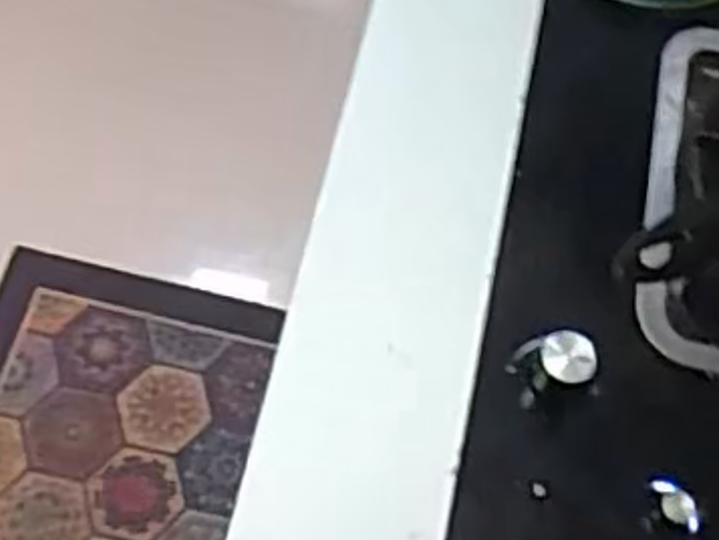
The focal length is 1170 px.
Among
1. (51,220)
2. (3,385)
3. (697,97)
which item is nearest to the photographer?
(697,97)

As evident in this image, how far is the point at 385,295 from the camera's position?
2.240 feet

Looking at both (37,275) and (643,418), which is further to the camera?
(37,275)

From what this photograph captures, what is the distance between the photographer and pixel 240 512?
2.050 ft

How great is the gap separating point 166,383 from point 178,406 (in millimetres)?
35

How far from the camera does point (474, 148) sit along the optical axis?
2.403 ft

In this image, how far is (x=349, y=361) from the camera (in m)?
0.664

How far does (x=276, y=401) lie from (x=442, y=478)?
0.330 ft

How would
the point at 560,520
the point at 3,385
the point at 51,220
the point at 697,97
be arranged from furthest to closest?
the point at 51,220 > the point at 3,385 > the point at 697,97 > the point at 560,520

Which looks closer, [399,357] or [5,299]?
[399,357]

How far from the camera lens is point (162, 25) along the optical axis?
1948 mm

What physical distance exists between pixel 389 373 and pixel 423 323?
38mm

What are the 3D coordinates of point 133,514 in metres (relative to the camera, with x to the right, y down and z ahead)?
(-0.258, 0.280, 1.362)

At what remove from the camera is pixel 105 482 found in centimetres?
137.7

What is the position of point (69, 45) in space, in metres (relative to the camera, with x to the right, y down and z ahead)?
(-0.494, -0.384, 2.014)

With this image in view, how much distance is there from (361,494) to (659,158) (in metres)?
0.323

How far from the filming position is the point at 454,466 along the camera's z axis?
646 mm

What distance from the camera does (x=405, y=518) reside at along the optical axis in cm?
62.4

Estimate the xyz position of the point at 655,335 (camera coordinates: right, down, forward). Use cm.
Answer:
(17.7, 3.9, 69.0)

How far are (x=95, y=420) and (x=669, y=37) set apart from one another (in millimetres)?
872

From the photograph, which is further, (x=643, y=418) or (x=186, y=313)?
(x=186, y=313)

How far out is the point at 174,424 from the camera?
4.676 feet

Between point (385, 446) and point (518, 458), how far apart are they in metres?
0.074
